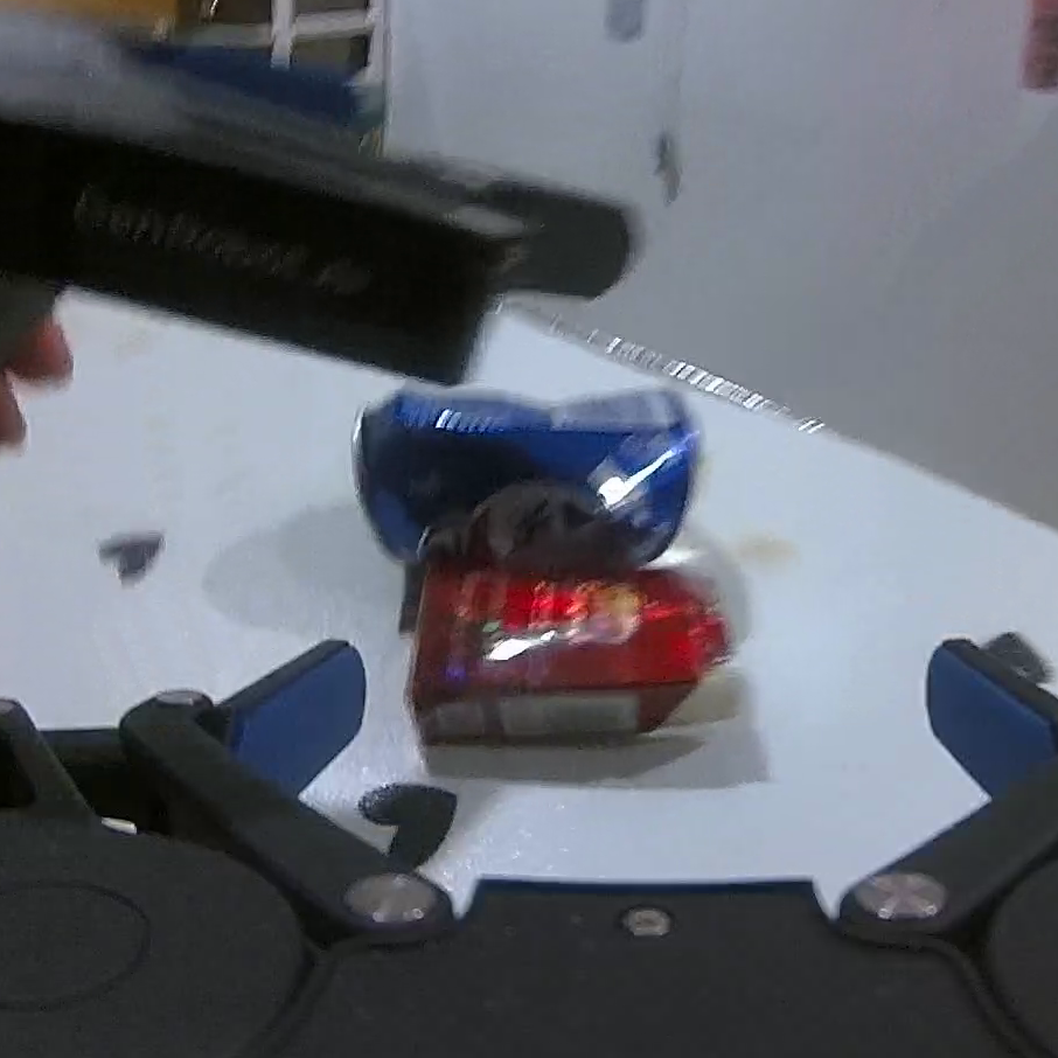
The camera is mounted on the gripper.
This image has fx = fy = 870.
What size is the crushed blue Pepsi can along its longest edge, in centimetres? Reply in plain English.

That's around 10.2 centimetres.

How wide is the crushed blue Pepsi can from the gripper's point of view, in centimetres? Reply in plain English.

Close to 4.9 centimetres.

